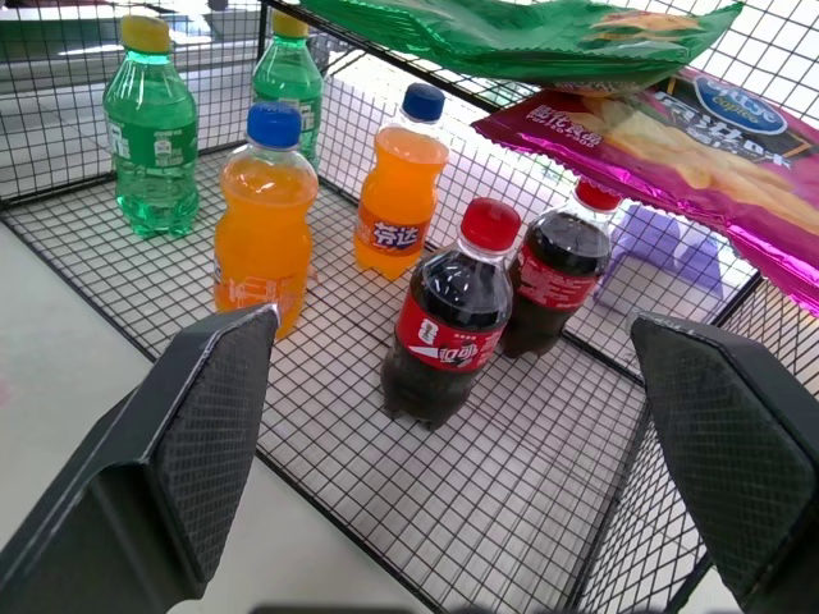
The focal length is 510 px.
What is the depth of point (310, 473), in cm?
29.8
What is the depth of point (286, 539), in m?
0.266
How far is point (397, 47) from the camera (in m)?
0.201
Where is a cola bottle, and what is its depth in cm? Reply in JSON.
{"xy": [456, 310], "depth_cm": 27.3}
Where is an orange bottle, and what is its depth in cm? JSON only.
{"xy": [399, 198], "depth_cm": 38.4}
